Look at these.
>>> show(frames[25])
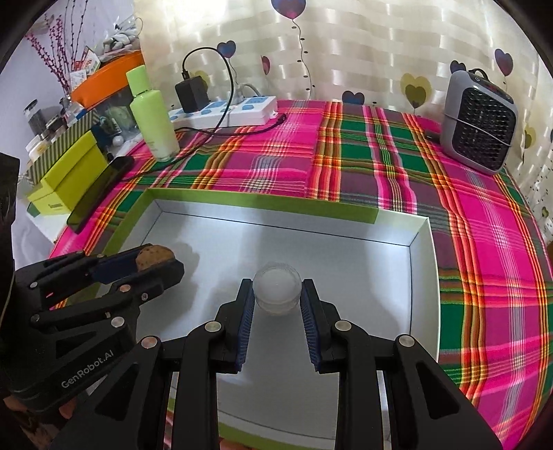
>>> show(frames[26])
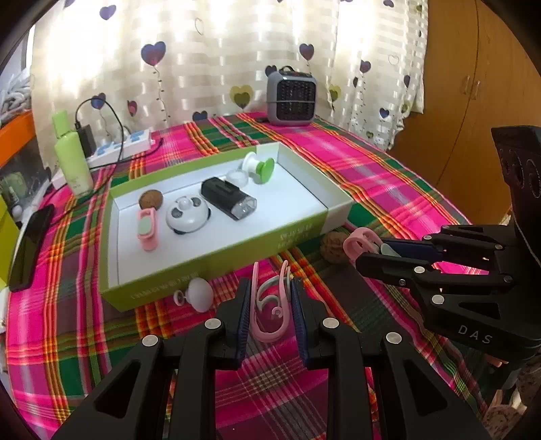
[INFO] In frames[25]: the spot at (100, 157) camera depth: 32cm.
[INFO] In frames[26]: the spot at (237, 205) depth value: 20cm.
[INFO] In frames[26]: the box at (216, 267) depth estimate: 16cm.
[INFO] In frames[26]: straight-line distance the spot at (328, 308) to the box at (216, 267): 9cm.
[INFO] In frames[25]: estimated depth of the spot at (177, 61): 35cm.
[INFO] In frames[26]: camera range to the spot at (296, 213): 23cm.
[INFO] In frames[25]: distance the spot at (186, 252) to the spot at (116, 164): 28cm.
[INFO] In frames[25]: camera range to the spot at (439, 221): 15cm.
